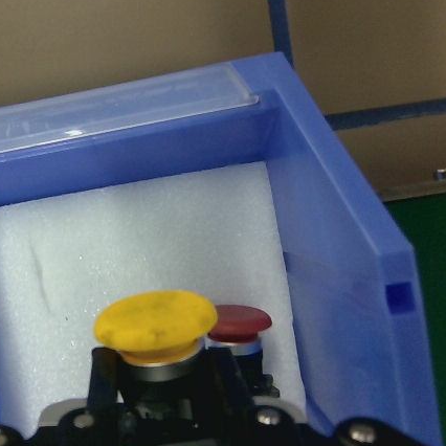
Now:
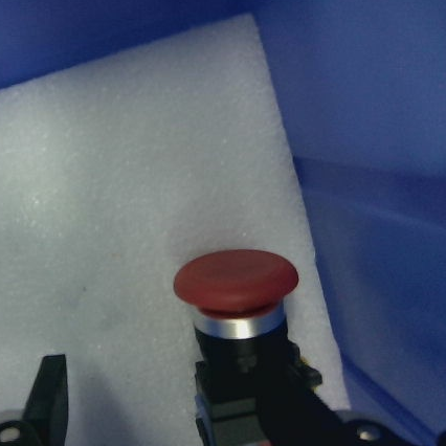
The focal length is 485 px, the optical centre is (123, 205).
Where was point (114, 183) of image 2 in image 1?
[167, 249]
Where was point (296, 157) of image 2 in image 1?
[285, 252]
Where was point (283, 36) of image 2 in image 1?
[276, 179]
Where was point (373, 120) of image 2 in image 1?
[308, 234]
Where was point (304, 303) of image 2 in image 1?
[282, 350]
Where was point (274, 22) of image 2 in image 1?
[273, 170]
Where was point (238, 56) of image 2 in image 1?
[253, 185]
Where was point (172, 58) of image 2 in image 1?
[212, 181]
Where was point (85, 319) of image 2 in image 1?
hidden
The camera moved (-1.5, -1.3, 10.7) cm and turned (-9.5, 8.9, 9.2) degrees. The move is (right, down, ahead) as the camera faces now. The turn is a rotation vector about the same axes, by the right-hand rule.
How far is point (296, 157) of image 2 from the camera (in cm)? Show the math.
In image 1: (285, 252)
Lens distortion: small
Corrected for the turn = (285, 252) rotated by (9.5, -8.9, -9.2) degrees = (204, 152)
Shift in x = 204 - 296 = -92 px
Pixels from centre = 204 - 123 = 81 px
Depth = (focal length * move right - pixels from centre * move ahead) / shift = (485 * (-1.5) - 81 * 10.7) / (-92) = (-727.5 - 866.7) / (-92) = -1594.2 / (-92) = 17.3 cm
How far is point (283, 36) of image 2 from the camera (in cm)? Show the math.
In image 1: (276, 179)
Lens distortion: small
Corrected for the turn = (276, 179) rotated by (9.5, -8.9, -9.2) degrees = (187, 81)
Shift in x = 187 - 283 = -96 px
Pixels from centre = 187 - 123 = 64 px
Depth = (focal length * move right - pixels from centre * move ahead) / shift = (485 * (-1.5) - 64 * 10.7) / (-96) = (-727.5 - 684.8) / (-96) = -1412.3 / (-96) = 14.7 cm
